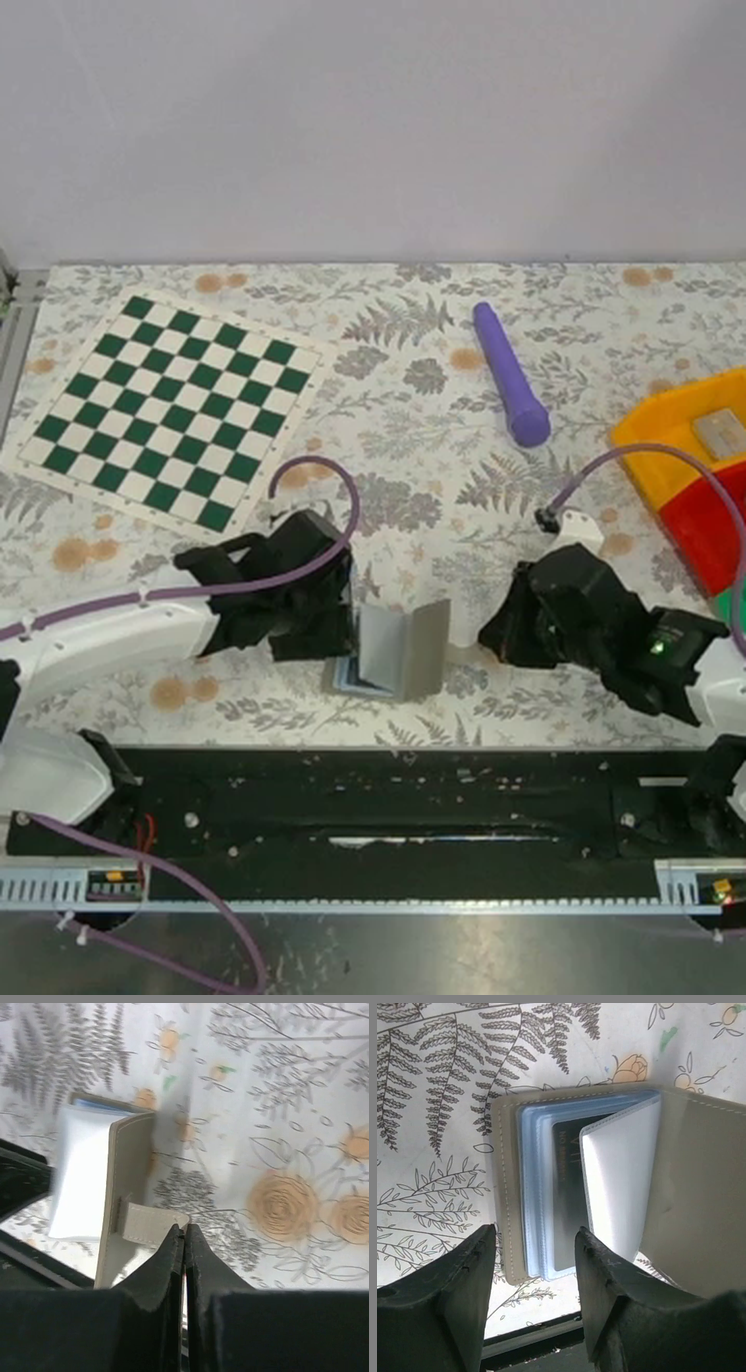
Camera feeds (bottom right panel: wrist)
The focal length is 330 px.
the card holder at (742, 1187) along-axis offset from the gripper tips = 0.9 centimeters
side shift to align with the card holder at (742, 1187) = 8.9 centimeters right
